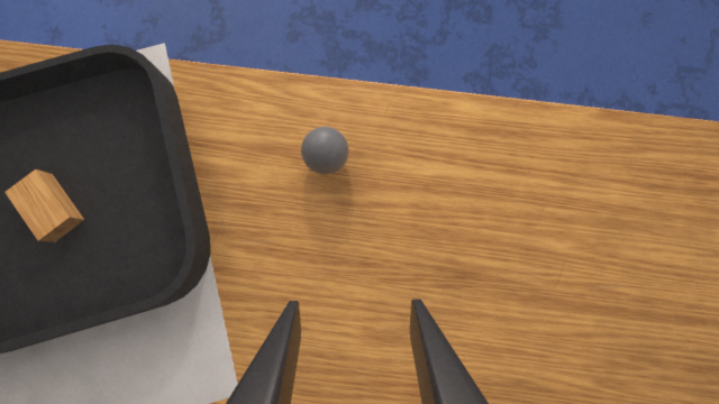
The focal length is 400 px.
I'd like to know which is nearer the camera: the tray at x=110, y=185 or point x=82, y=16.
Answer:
I'd say the tray at x=110, y=185.
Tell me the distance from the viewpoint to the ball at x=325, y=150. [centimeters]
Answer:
Around 33.9 centimeters.
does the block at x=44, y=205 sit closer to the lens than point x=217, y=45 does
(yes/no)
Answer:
yes
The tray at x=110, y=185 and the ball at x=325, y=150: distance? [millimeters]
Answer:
It comes to 210 millimeters.
